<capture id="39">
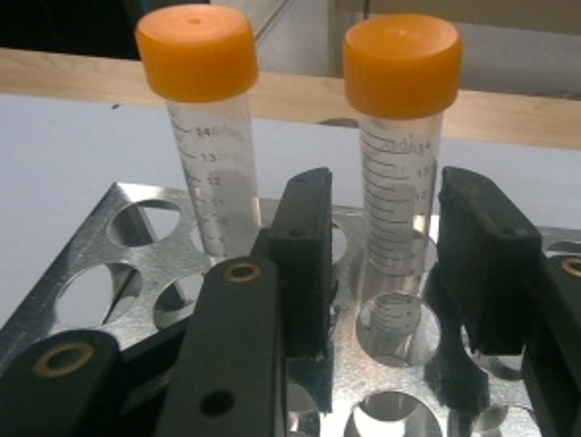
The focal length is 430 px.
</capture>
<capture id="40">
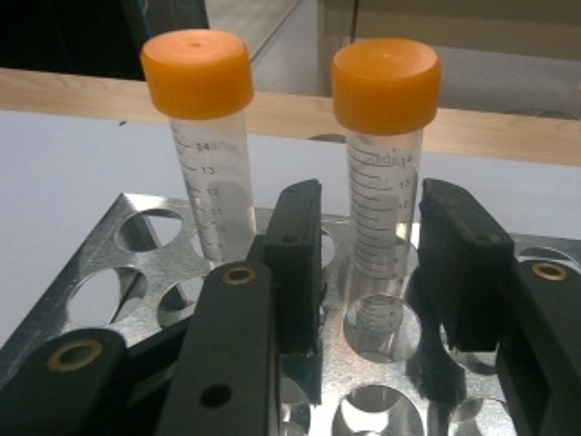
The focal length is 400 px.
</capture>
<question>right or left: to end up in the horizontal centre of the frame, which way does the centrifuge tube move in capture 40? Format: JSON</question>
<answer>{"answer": "left"}</answer>
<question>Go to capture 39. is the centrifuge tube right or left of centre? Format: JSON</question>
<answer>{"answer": "right"}</answer>
